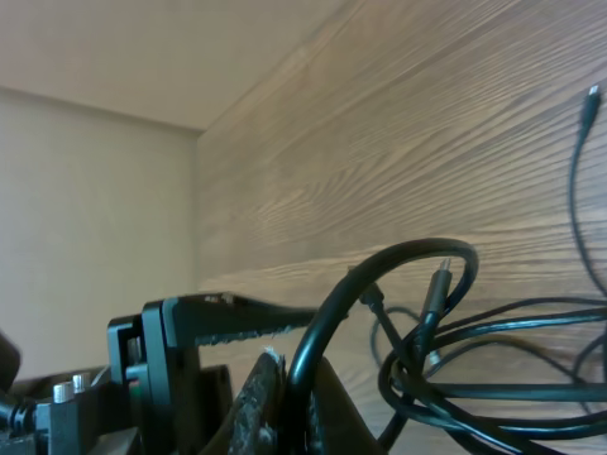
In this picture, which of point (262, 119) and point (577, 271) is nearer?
point (577, 271)

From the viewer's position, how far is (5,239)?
82.5 centimetres

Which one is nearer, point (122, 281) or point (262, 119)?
point (262, 119)

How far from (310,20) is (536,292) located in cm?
52.8

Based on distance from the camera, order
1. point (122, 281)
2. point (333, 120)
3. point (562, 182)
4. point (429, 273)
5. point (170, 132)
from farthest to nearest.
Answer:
1. point (170, 132)
2. point (122, 281)
3. point (333, 120)
4. point (429, 273)
5. point (562, 182)

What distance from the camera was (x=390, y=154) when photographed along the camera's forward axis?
1.741 ft

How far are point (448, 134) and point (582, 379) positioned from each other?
0.271 metres

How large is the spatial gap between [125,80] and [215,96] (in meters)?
0.181

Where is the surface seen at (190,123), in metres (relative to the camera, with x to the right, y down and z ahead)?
(-0.282, -0.260, 1.021)

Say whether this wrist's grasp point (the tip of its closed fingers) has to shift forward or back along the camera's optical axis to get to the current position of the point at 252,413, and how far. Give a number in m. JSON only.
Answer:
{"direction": "back", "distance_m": 0.029}

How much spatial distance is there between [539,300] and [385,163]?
0.248 metres

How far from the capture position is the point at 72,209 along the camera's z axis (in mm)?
906

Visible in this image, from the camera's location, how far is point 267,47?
0.725 metres

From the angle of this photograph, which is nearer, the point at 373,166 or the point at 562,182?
the point at 562,182

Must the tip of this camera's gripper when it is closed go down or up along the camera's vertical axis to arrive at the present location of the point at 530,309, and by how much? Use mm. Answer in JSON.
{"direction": "down", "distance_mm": 41}

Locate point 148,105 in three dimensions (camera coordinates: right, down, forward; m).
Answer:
(-0.347, -0.273, 0.916)

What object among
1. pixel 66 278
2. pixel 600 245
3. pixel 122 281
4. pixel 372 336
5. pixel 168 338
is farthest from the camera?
pixel 122 281

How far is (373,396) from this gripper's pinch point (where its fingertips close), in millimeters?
485

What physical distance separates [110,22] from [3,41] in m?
0.198

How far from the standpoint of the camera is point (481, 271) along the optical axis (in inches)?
16.52

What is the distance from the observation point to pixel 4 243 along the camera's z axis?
32.40 inches

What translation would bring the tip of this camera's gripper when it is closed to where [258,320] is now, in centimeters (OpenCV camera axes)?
(-2.0, 0.6, 8.5)

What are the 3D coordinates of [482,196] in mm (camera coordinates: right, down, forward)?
(185, -32, 423)

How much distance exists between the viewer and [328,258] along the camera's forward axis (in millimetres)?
623

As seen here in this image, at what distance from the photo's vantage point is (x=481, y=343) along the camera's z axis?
0.415 m

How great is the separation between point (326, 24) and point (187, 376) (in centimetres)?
62.1

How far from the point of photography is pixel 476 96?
434mm
